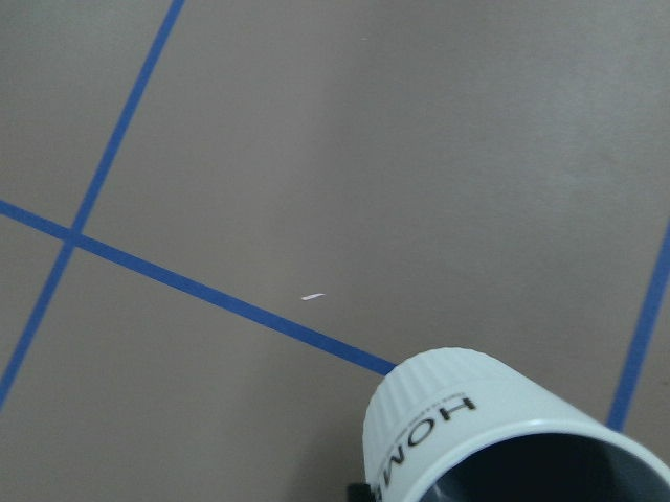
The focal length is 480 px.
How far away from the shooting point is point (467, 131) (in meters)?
0.328

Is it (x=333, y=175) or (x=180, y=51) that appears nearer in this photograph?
(x=333, y=175)

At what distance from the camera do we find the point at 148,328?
33.0 centimetres

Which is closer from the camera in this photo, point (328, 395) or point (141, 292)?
point (328, 395)

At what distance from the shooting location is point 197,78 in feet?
1.167

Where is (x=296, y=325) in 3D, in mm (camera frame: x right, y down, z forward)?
(-26, 50, 319)

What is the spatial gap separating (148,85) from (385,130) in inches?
7.09

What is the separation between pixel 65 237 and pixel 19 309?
0.194ft

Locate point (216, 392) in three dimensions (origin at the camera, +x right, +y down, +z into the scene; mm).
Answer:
(-79, 94, 318)

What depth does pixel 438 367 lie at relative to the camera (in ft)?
0.568

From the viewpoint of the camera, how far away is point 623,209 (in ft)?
1.013

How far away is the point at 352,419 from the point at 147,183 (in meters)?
0.217

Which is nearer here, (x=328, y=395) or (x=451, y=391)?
(x=451, y=391)

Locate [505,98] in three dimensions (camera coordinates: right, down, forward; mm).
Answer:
(114, -102, 328)

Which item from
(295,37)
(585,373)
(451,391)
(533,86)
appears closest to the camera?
(451,391)

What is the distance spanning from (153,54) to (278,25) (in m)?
0.097

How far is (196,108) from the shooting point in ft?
1.155

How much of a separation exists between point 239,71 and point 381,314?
203 millimetres

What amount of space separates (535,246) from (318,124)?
0.167 m

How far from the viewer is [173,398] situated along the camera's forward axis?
0.321 metres

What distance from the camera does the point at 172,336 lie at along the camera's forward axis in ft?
1.074

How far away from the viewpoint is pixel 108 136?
0.356 metres

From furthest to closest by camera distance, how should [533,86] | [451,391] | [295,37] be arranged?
[295,37] > [533,86] > [451,391]
